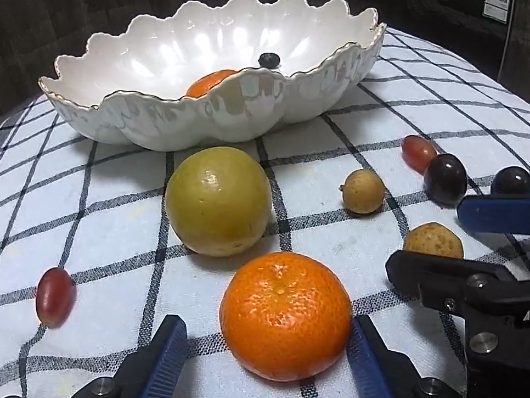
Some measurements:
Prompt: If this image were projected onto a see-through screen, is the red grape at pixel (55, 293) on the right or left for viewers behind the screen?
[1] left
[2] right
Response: [2]

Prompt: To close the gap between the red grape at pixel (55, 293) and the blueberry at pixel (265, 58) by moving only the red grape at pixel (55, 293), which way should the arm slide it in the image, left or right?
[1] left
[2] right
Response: [2]

